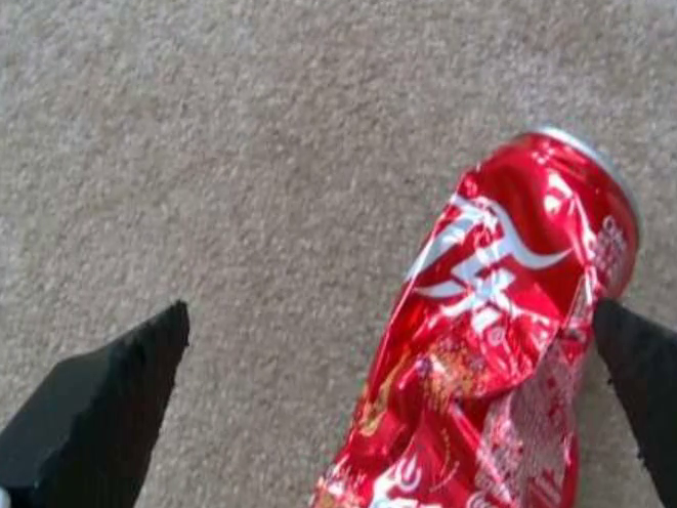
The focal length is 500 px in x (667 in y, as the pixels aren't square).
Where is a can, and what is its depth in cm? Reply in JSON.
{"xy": [475, 394], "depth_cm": 14.8}
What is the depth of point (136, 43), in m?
0.25
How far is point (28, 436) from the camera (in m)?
0.08
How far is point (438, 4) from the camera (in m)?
0.24
